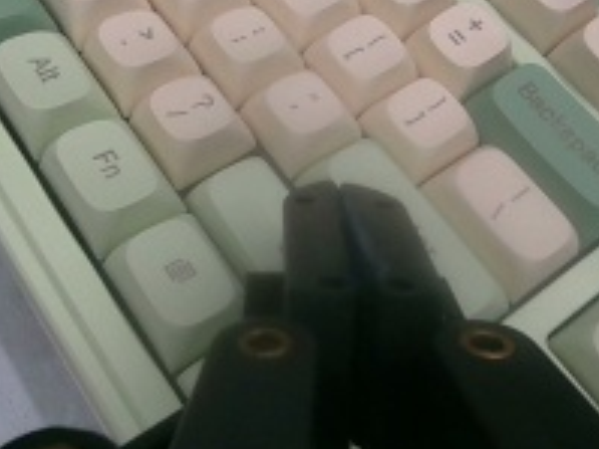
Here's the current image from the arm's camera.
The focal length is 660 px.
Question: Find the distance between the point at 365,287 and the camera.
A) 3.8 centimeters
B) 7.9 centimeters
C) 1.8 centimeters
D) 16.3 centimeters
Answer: B)

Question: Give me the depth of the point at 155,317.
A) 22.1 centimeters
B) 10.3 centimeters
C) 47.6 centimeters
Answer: B)

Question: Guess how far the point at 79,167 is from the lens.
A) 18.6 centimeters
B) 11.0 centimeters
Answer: B)

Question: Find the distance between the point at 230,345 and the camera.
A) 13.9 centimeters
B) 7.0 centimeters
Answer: B)

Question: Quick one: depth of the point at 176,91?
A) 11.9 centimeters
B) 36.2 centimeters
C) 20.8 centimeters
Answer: A)

